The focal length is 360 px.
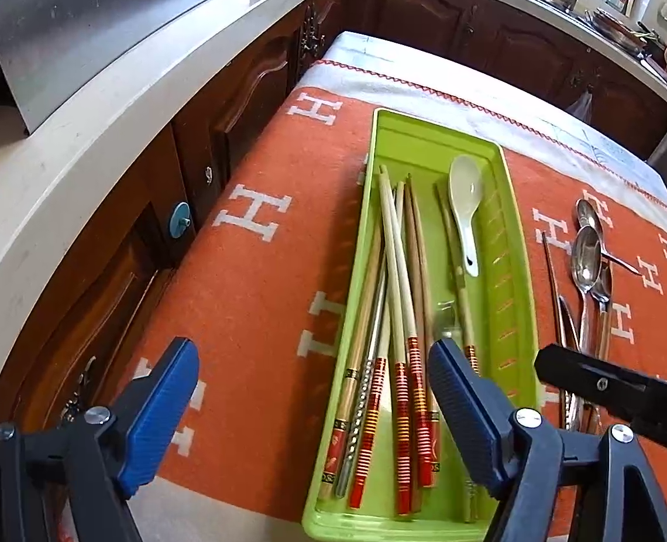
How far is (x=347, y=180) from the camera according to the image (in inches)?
11.35

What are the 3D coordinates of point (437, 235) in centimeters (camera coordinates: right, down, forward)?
(8.1, -2.7, 27.2)

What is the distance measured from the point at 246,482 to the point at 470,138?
30.3cm

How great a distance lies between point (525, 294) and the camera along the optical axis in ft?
0.67

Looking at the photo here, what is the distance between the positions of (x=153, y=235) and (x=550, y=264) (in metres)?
0.35

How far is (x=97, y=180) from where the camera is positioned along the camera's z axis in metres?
0.16

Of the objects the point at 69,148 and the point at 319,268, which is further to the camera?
the point at 319,268

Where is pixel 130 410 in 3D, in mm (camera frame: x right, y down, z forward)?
(-49, 35, 74)

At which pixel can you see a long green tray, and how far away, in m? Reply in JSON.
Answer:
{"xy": [515, 227], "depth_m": 0.234}

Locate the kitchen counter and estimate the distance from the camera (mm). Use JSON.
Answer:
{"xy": [17, 216], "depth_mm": 116}

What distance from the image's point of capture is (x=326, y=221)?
0.26 meters

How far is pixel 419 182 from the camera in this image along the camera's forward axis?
29.9 centimetres

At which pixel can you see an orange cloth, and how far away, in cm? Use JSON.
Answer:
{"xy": [264, 263], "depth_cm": 23.6}

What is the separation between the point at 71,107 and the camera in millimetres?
159

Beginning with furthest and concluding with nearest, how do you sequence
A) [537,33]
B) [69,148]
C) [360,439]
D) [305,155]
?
[537,33], [305,155], [360,439], [69,148]

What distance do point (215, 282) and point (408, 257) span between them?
0.441 ft

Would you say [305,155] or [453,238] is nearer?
[453,238]

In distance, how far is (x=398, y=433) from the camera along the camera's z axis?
0.613 ft

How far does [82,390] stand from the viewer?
219mm

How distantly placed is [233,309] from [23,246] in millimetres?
130
